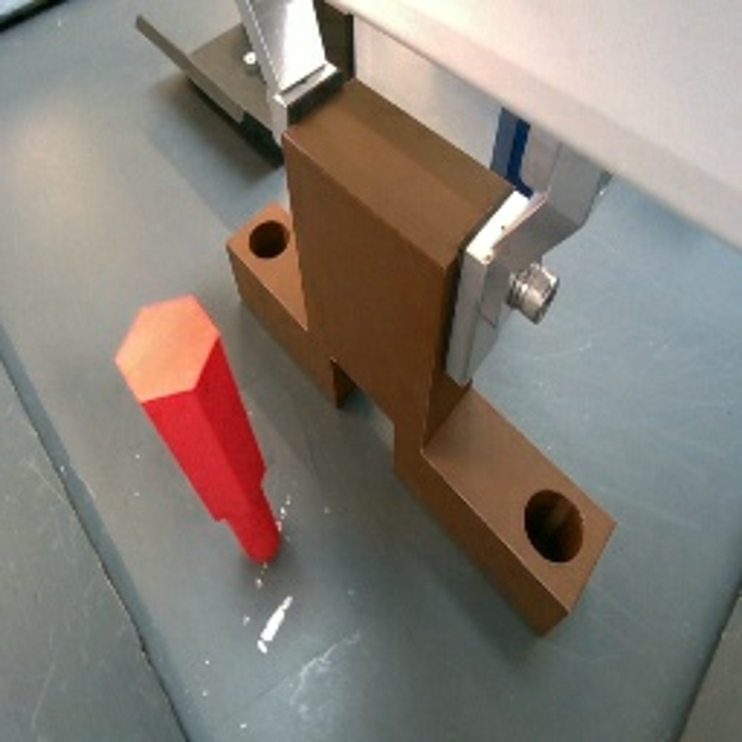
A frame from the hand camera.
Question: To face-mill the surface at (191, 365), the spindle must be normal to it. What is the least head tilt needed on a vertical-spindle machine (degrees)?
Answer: About 2°

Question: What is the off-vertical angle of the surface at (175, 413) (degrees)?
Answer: About 0°

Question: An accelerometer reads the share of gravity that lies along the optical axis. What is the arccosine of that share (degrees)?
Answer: About 34°

